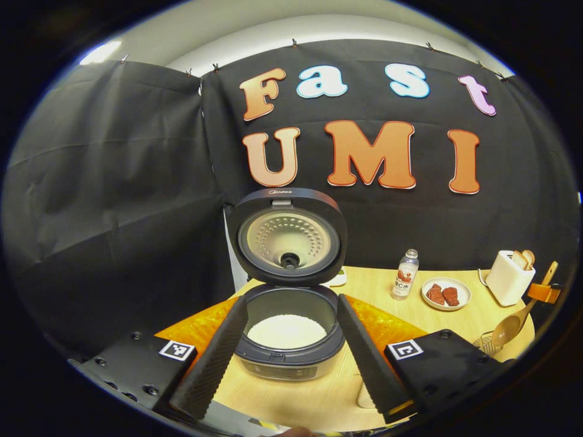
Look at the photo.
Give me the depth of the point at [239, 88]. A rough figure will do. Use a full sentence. Seen from the camera, the point at [239, 88] lies at a depth of 90 centimeters.
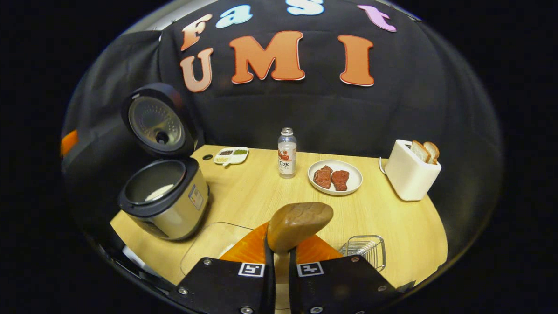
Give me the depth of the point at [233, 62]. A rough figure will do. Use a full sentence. Seen from the camera, the point at [233, 62] lies at a depth of 57 centimeters.
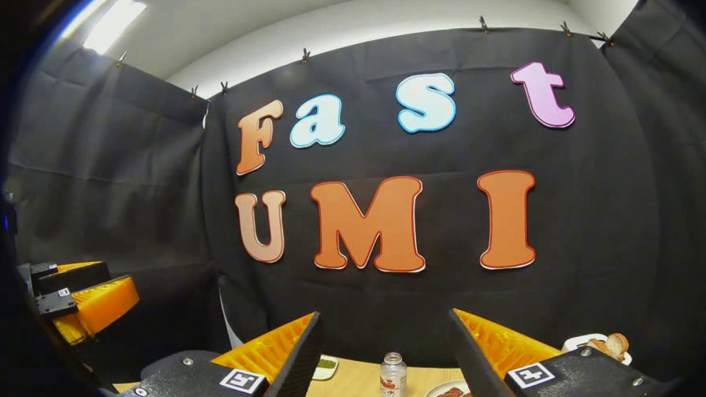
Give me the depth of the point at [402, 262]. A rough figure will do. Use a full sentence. Seen from the camera, the point at [402, 262] lies at a depth of 71 centimeters.
